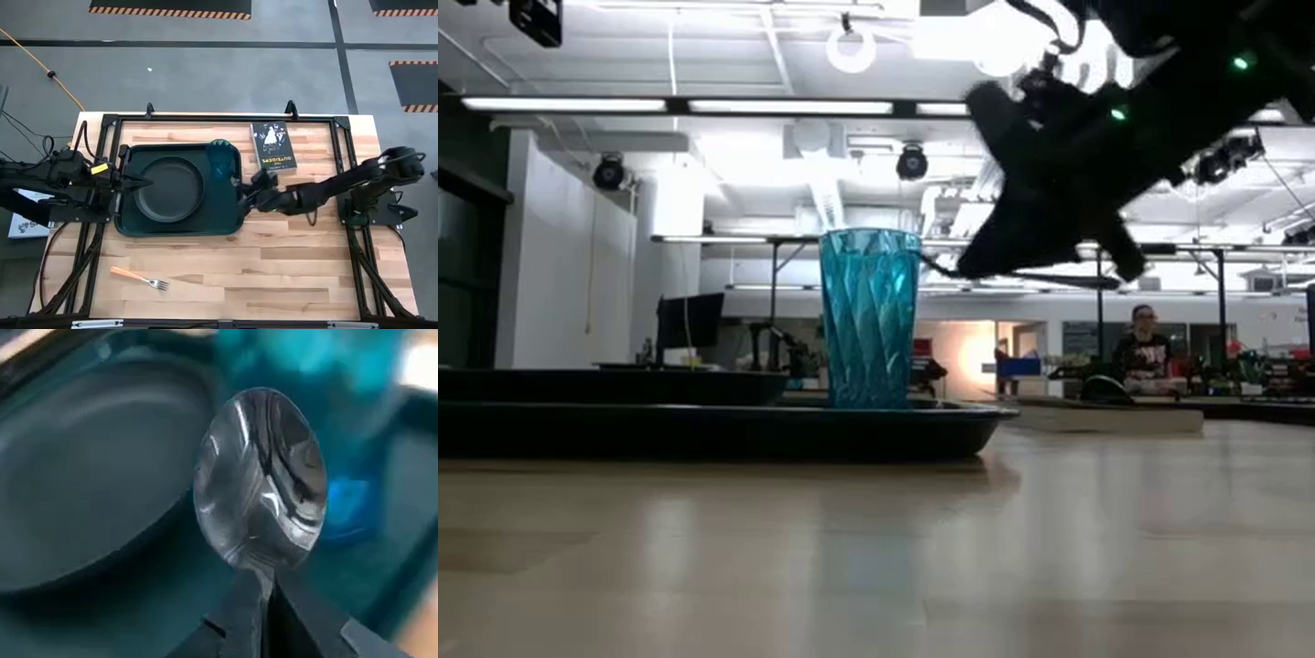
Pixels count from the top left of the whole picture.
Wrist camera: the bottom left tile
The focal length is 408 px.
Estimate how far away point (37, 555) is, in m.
0.305
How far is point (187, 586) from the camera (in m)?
0.258
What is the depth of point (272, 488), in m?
0.116
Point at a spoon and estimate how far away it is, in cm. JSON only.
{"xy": [261, 494], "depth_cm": 11.6}
